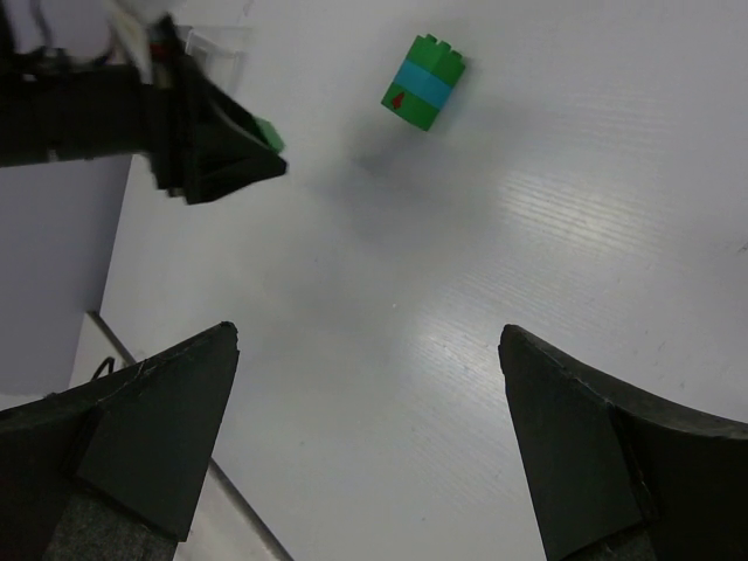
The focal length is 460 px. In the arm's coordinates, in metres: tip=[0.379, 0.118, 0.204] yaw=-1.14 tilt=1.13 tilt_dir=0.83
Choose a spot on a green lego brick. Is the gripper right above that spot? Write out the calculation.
Green lego brick: at (414, 110)
Going straight down, the gripper lands at: (567, 333)
Offset right in the image ≈ -0.096 m
Offset up in the image ≈ 0.169 m
Image right, in the arm's axes = (cos(yaw), sin(yaw)) = (cos(-1.14), sin(-1.14)) = (0.418, -0.909)
Image up, in the arm's axes = (-sin(yaw), cos(yaw)) = (0.909, 0.418)
Move = offset right × image right + offset up × image up = -0.096 × (0.418, -0.909) + 0.169 × (0.909, 0.418) = (0.113, 0.158) m
New position = tip + move = (0.379, 0.118) + (0.113, 0.158) = (0.492, 0.276) m
Distance to move = √(0.113² + 0.158²) = 0.194 m
Lined up (within 0.02 m)? 0.194 ≥ 0.02, so no
